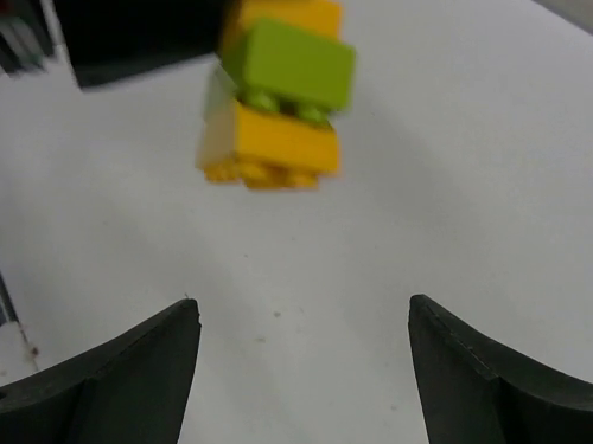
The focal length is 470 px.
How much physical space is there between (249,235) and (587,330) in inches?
12.45

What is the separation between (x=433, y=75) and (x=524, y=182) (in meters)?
0.175

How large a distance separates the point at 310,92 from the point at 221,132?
29 millimetres

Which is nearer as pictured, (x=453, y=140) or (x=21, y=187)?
(x=453, y=140)

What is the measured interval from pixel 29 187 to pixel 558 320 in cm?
56.9

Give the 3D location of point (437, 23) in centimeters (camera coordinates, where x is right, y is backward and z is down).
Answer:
(17.7, -59.3, -25.1)

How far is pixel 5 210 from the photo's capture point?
541 millimetres

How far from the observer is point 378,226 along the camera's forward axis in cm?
45.5

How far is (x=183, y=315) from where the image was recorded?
132 mm

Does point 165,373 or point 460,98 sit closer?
point 165,373

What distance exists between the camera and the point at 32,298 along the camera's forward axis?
47.4cm

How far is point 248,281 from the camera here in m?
0.447

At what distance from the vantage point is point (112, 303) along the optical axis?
457 mm

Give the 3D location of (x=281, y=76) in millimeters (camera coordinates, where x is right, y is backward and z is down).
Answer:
(-4, -128, -39)

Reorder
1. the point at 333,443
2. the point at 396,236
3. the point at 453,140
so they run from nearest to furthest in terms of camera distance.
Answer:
the point at 333,443, the point at 396,236, the point at 453,140

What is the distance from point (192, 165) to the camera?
1.749 ft

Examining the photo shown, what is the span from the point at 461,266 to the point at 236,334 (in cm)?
21.4

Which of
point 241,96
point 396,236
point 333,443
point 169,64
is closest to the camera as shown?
point 241,96

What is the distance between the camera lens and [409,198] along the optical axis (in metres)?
0.466

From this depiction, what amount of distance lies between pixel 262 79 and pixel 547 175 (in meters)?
0.417

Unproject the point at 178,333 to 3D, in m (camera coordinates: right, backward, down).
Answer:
(-0.032, -0.129, 0.031)

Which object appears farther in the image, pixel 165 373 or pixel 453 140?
pixel 453 140

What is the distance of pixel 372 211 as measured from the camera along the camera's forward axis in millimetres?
466
